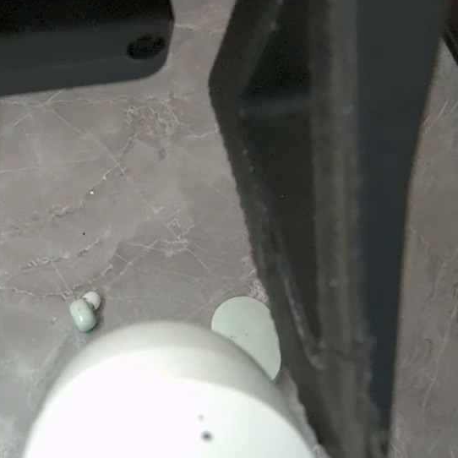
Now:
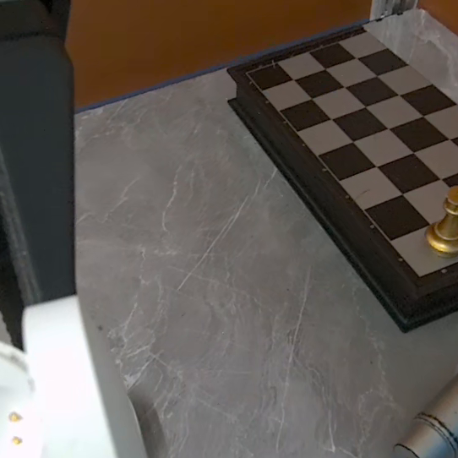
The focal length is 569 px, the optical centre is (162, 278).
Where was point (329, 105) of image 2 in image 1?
out of view
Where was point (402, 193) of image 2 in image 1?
out of view
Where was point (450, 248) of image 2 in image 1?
out of view
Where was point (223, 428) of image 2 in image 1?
hidden
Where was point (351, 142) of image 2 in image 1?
out of view
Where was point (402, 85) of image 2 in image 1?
out of view
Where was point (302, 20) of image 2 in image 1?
out of view
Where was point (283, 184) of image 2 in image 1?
out of view
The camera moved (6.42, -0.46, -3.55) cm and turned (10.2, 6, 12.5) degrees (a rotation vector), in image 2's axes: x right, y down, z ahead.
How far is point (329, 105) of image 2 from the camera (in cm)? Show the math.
Match in image 1: out of view, so can't triangulate
Depth by eye ≈ 53.7 cm
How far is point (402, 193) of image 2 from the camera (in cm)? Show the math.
Match in image 1: out of view, so can't triangulate
Depth by eye ≈ 45.5 cm
